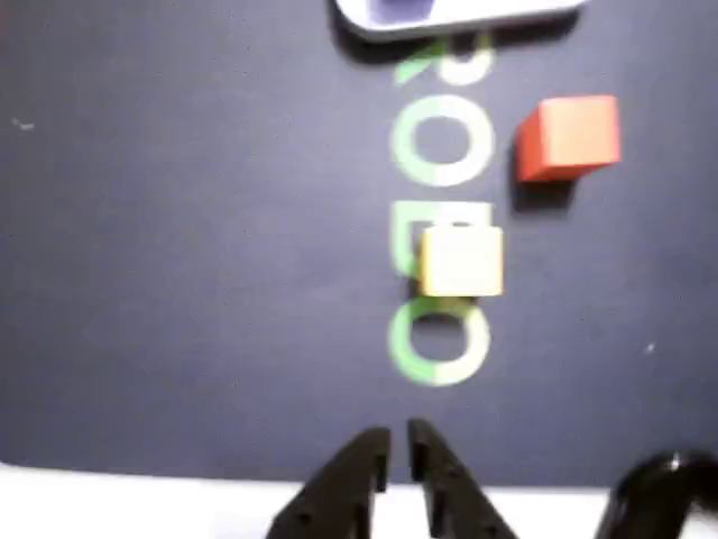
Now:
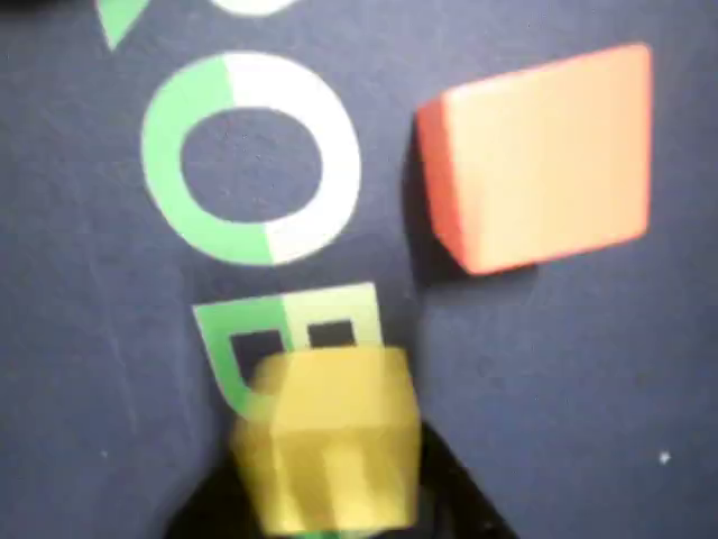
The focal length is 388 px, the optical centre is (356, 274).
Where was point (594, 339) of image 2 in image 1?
[565, 315]
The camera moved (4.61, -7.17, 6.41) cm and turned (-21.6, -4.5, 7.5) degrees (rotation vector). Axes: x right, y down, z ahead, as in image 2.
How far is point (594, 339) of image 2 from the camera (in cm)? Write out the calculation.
In image 1: (565, 315)
Lens distortion: small
Without the rotation = (565, 315) rotated by (21.6, 4.5, -7.5) degrees = (611, 131)
Disparity in y = 131 − 339 = -208 px
Pixels from centre = 131 − 274 = -143 px
Depth = (focal length × move down − pixels from centre × move ahead) ÷ disparity = (388 × (-7.17) − (-143) × 6.41) ÷ (-208) = (-2781.96 − (-916.63)) ÷ (-208) = -1865.33 ÷ (-208) = 9.0 cm
